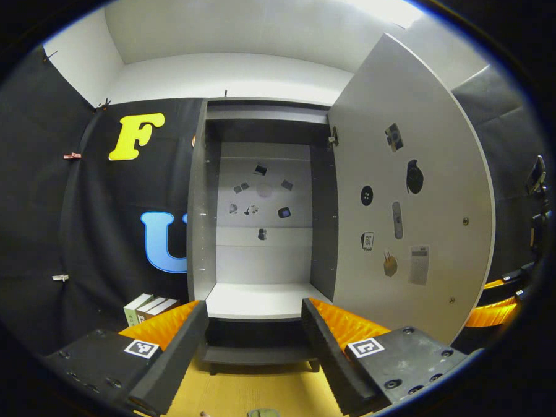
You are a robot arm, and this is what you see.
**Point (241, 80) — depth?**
About 109.3 cm.

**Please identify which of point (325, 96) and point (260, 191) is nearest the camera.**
Point (260, 191).

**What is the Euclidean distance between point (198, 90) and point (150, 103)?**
About 32.4 cm.

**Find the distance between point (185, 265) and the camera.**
About 77.8 cm.

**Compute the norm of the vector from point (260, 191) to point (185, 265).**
About 50.1 cm.

